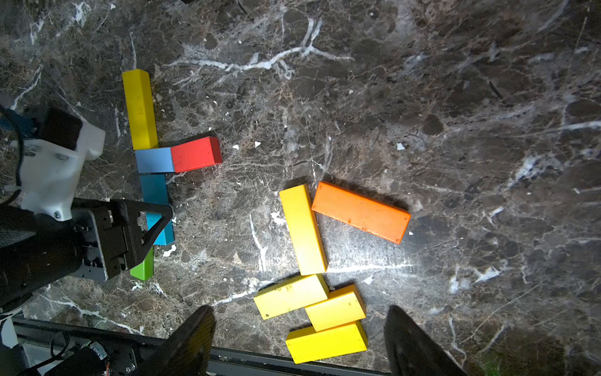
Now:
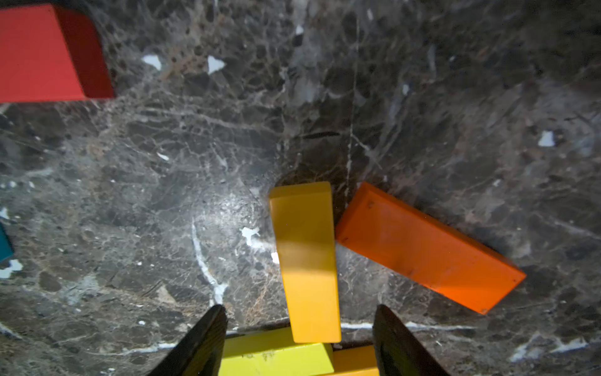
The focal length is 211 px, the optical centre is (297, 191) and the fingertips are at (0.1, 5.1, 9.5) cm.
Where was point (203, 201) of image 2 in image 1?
[254, 201]
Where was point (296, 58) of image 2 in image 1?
[286, 135]
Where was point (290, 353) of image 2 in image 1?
[300, 284]
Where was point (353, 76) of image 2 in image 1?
[308, 137]
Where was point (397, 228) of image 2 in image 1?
[336, 197]
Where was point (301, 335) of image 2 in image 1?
[304, 270]
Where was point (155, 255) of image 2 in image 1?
[233, 234]
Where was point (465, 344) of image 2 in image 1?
[413, 279]
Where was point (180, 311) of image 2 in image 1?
[244, 269]
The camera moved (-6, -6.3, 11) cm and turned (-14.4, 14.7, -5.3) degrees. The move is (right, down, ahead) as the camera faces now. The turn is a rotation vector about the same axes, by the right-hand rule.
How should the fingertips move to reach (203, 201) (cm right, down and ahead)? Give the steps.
In image 1: (254, 201)
Lens distortion: small
Without the rotation = (254, 201) rotated by (14.4, -14.7, 5.3) degrees = (193, 138)
Shift in y = 138 − 201 = -63 px
Pixels from centre = 138 − 191 = -53 px
Depth = (focal length × move down − pixels from centre × move ahead) ÷ shift = (211 × (-6.3) − (-53) × 11) ÷ (-63) = (-1329.3 − (-583)) ÷ (-63) = -746.3 ÷ (-63) = 11.8 cm
Right of the camera = (x − centre x) × depth ÷ focal length = (203 − 297) × 11.8 ÷ 211 = -5.3 cm
Down from the camera = (y − centre y) × depth ÷ focal length = (201 − 191) × 11.8 ÷ 211 = 0.6 cm
From the fingertips = (right, down, depth) − fingertips = (-5.3, 0.6, 11.8) − (0.1, 5.1, 9.5) = (-5.4, -4.5, 2.3) cm
Between the fingers? no
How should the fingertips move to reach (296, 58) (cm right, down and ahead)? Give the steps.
In image 1: (286, 135)
Lens distortion: small
Without the rotation = (286, 135) rotated by (14.4, -14.7, 5.3) degrees = (234, 64)
Shift in x = 234 − 296 = -62 px
Pixels from centre = 234 − 297 = -63 px
Depth = (focal length × move right − pixels from centre × move ahead) ÷ shift = (211 × (-6) − (-63) × 11) ÷ (-62) = (-1266 − (-693)) ÷ (-62) = -573 ÷ (-62) = 9.2 cm
Right of the camera ≈ 0.0 cm
Down from the camera ≈ -5.4 cm
From the fingertips = (right, down, depth) − fingertips = (0.0, -5.4, 9.2) − (0.1, 5.1, 9.5) = (-0.1, -10.5, -0.3) cm
Between the fingers? no
